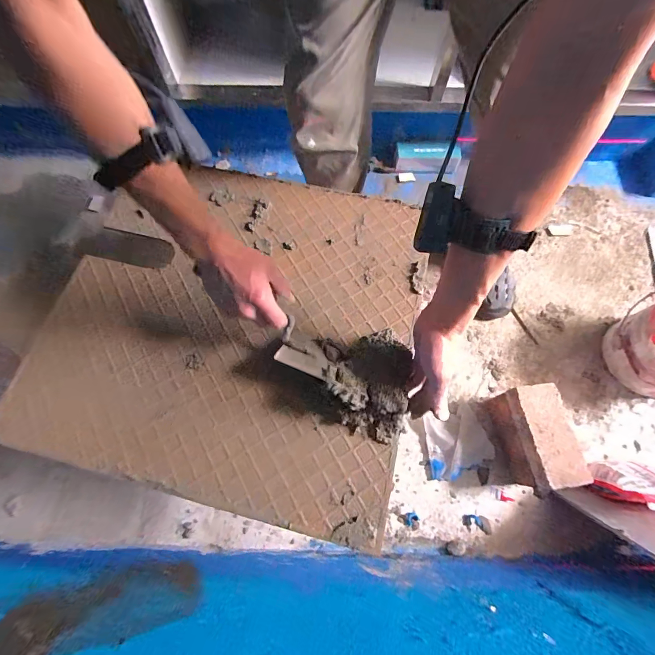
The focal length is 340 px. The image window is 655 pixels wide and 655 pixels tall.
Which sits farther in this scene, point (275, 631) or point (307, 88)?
point (307, 88)

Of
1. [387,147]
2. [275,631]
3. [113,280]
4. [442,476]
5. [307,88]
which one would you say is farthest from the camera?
[387,147]

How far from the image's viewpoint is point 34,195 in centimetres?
111.8

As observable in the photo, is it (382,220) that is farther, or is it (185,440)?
(382,220)

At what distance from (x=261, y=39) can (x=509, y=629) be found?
145.8 cm

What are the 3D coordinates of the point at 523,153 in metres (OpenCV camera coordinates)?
(0.171, -0.152, 0.295)

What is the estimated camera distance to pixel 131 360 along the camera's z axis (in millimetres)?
527

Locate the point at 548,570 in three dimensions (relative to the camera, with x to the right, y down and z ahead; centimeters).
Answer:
(40.8, 45.1, 63.4)

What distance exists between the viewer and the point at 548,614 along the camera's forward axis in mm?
465

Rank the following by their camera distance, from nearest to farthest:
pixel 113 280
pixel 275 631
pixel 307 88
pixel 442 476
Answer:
pixel 275 631 → pixel 307 88 → pixel 113 280 → pixel 442 476

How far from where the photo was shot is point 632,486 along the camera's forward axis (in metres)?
0.66

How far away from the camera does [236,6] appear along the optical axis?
95.1 centimetres

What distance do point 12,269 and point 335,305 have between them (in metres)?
1.12

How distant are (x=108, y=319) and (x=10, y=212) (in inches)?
37.37

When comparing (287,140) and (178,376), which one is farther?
(287,140)

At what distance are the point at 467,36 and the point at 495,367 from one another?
68.6 centimetres

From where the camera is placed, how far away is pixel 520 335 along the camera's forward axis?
900 millimetres

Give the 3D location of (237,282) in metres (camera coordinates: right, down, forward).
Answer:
(-0.114, -0.056, 0.419)

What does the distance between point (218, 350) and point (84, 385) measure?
8.21 inches

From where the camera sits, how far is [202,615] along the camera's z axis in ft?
1.38

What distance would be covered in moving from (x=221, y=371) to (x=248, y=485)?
0.552 feet

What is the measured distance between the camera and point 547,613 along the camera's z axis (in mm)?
469

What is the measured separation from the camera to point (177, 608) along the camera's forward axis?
427 mm
